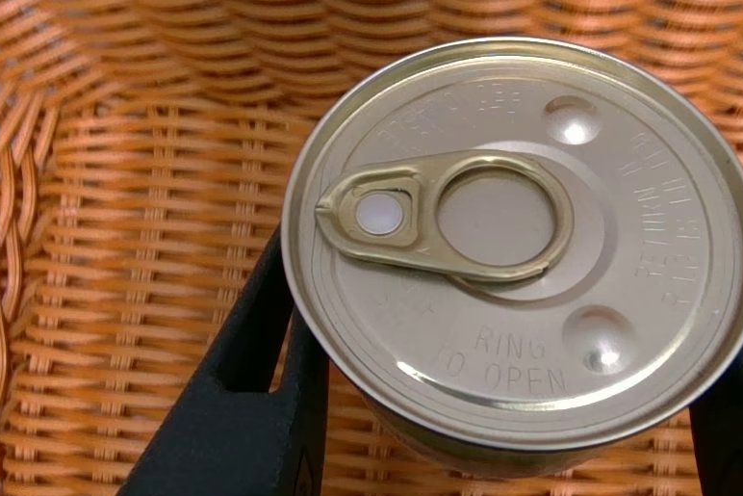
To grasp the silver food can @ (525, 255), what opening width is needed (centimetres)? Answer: ~6.6 cm.
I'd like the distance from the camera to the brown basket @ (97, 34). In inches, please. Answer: ~6.2 in.
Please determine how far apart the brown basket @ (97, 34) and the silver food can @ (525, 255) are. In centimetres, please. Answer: ~13.4 cm.
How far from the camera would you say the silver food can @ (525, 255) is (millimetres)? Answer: ~87 mm.
